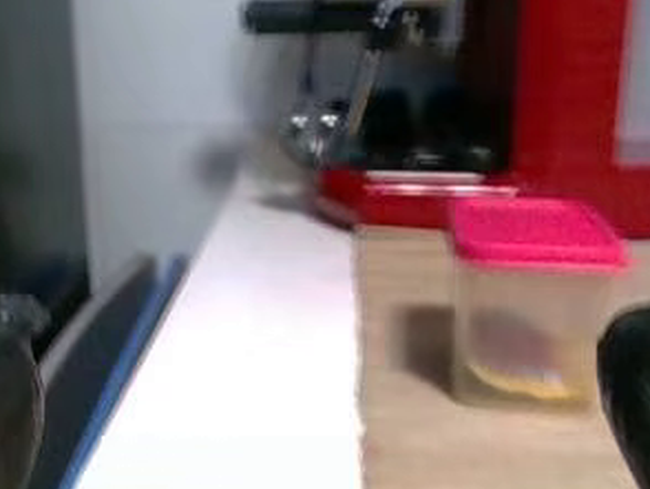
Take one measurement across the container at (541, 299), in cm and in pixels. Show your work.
True size ~ 5.5 cm
Opposite edges: (456, 299), (609, 299)
Size in pixels = 609 - 456 = 153 px
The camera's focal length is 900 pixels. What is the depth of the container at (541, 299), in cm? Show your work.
Distance = focal length * true size / size in pixels = 900 * 5.5 / 153 = 32.4 cm
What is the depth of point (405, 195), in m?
0.594
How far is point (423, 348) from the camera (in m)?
0.403
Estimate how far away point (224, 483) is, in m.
0.300
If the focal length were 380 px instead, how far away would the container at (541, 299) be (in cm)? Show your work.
Distance = focal length * true size / size in pixels = 380 * 5.5 / 153 = 13.7 cm
